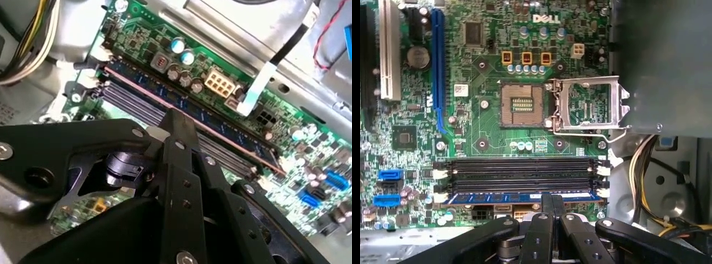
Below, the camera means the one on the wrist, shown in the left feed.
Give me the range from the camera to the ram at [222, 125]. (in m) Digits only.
0.195

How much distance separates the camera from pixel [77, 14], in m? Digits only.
0.191

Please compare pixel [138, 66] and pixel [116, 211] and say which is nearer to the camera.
pixel [116, 211]

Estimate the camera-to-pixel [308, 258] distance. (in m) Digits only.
0.091

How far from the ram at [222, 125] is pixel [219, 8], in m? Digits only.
0.078

